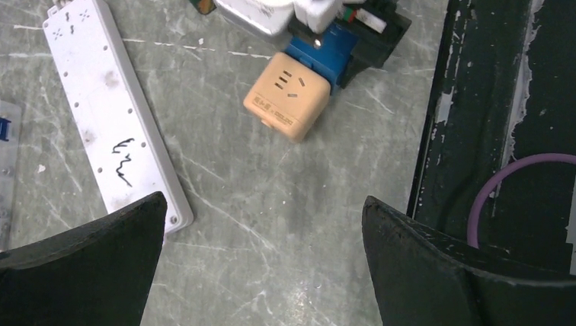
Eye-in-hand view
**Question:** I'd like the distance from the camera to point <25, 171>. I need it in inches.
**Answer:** Roughly 16.0 inches.

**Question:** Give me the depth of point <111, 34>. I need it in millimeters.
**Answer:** Roughly 374 millimeters.

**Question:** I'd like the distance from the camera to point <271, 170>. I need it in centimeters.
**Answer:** Roughly 34.4 centimeters.

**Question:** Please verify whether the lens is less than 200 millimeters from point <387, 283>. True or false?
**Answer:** True.

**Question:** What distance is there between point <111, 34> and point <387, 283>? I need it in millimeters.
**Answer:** Roughly 402 millimeters.

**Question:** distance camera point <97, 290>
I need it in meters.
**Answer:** Roughly 0.091 meters.

